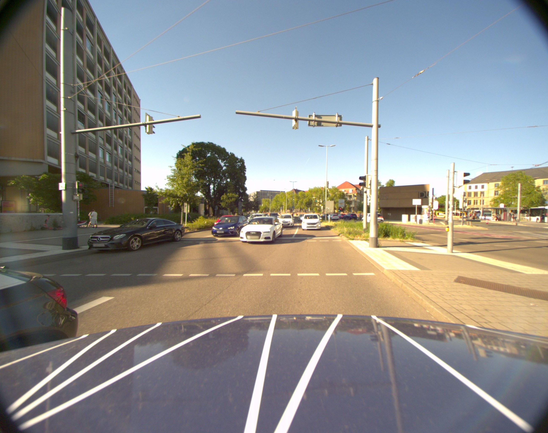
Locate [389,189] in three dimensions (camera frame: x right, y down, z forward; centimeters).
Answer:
(2578, -642, 4320)

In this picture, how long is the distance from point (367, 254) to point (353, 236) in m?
4.07

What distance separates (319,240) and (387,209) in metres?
43.0

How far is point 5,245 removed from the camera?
9.55m

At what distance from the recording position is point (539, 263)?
21.4ft

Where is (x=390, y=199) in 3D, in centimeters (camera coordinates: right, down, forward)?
(2586, -427, 4319)

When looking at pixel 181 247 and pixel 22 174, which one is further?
pixel 22 174

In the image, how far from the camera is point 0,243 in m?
10.1

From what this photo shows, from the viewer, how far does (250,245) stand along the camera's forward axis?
33.1 feet

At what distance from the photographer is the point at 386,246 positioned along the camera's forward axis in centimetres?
954

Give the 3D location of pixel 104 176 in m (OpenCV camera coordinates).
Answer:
(-34.93, -8.72, 39.53)

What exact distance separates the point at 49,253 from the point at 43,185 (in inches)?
878

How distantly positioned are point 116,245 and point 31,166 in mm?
28709

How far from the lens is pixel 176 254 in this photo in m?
8.36

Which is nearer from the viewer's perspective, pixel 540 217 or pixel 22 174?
pixel 22 174

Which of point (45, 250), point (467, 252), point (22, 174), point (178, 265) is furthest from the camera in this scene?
point (22, 174)

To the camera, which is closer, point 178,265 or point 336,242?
point 178,265

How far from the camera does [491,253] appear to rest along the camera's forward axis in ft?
27.4

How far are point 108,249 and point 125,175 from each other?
54.3m

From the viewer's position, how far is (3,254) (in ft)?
26.6

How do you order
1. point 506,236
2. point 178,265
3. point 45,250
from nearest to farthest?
point 178,265
point 45,250
point 506,236

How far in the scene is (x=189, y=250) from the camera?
353 inches

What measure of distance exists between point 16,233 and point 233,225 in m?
15.1
